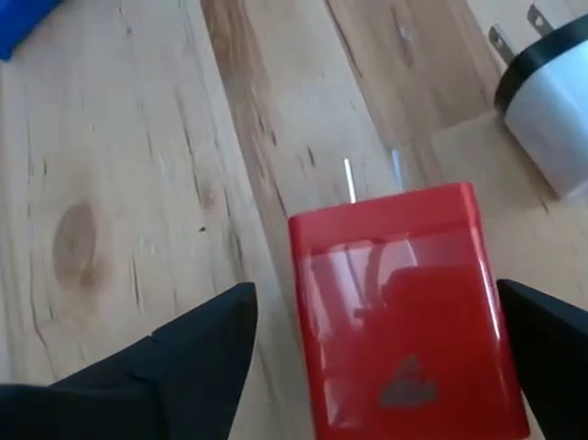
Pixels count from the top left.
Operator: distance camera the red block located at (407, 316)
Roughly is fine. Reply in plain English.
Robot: The red block located at (407, 316) sits about 79 millimetres away.
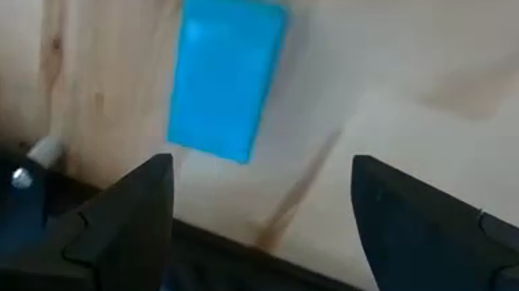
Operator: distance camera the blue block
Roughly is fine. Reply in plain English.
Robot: The blue block sits about 166 millimetres away.
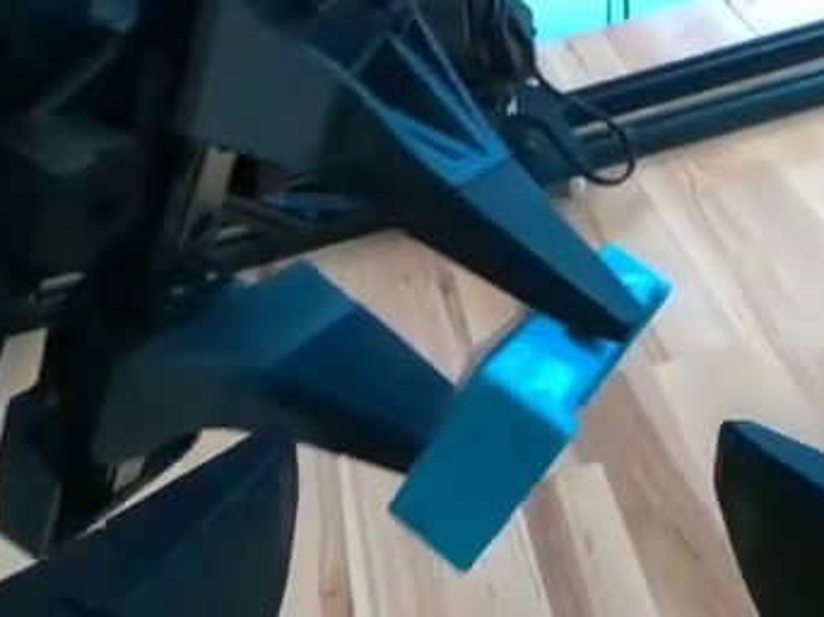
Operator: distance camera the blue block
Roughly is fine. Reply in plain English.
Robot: The blue block sits about 108 millimetres away.
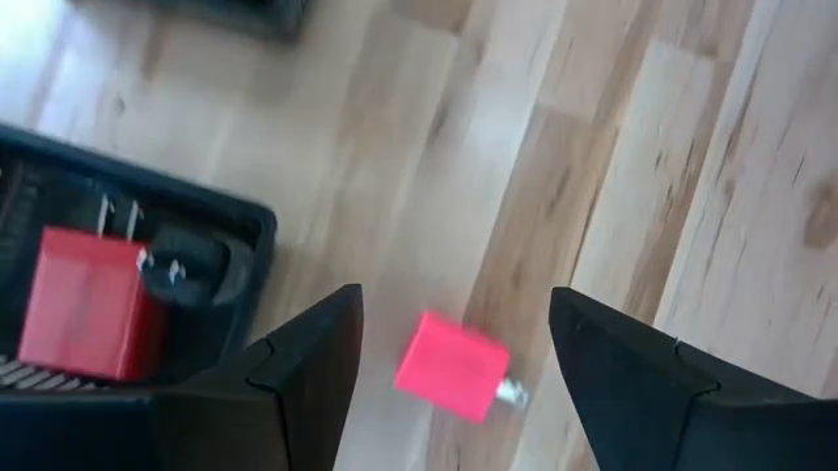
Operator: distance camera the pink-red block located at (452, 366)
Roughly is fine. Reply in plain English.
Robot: The pink-red block located at (452, 366) sits about 169 millimetres away.
